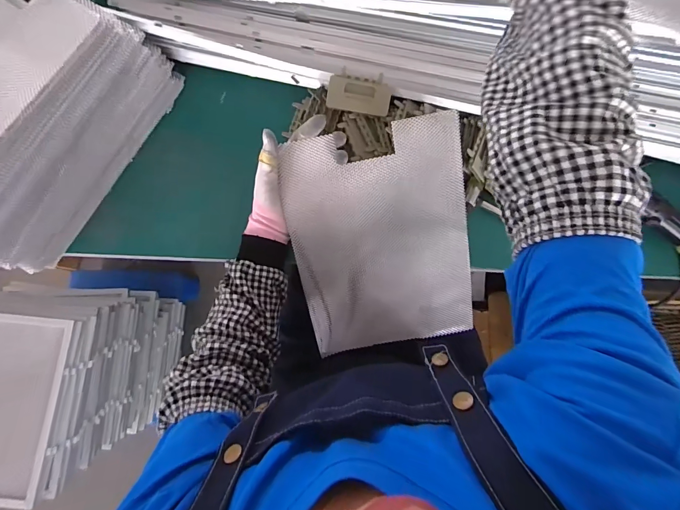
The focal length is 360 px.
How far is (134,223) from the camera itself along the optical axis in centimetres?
54.8

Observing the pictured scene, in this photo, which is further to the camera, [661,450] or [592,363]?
[592,363]

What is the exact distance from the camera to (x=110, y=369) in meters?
0.638

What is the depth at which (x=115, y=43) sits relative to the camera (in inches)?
16.69

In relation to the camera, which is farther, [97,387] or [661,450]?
[97,387]

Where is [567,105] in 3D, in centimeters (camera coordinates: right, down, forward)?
(17.4, -11.4, 27.4)

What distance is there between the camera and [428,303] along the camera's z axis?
1.775 feet

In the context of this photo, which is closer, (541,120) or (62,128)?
(541,120)

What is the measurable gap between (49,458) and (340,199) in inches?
21.47

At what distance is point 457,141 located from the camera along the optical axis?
47.3cm

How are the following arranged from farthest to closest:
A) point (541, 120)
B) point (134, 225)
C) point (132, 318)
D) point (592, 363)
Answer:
point (132, 318) > point (134, 225) > point (541, 120) > point (592, 363)

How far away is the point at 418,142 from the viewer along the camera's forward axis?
1.557 feet

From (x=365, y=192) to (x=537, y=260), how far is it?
0.871ft

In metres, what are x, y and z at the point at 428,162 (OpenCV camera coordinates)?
(0.119, -0.125, 0.484)

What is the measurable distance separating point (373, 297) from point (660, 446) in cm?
37.5

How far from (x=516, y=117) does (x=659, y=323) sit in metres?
0.645

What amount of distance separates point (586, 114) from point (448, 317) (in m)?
0.339

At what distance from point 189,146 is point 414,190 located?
352mm

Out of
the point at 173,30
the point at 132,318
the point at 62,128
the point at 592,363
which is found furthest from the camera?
the point at 132,318

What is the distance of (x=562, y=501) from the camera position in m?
0.178

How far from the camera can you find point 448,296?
535 mm

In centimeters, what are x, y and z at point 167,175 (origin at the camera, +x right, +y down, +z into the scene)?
(-26.7, -12.4, 55.6)

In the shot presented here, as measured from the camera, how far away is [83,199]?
0.485m
